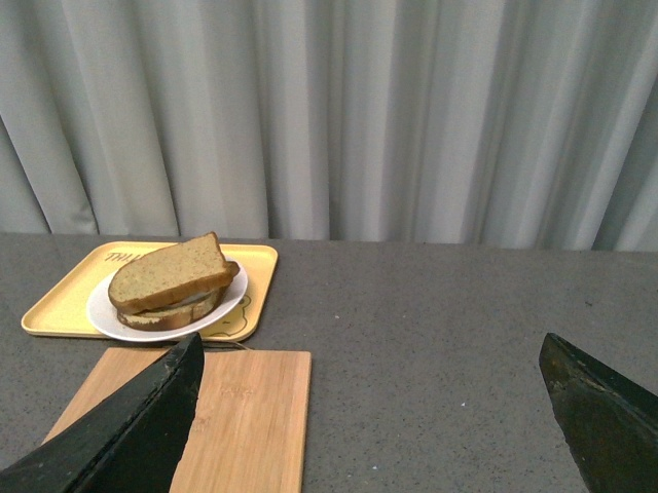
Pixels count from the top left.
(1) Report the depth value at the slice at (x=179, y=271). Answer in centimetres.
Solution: 50.6 centimetres.
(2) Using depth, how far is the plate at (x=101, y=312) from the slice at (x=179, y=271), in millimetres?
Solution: 117 millimetres.
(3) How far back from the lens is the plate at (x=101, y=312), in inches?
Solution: 20.3 inches.
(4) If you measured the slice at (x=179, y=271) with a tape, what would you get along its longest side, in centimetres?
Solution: 14.3 centimetres.
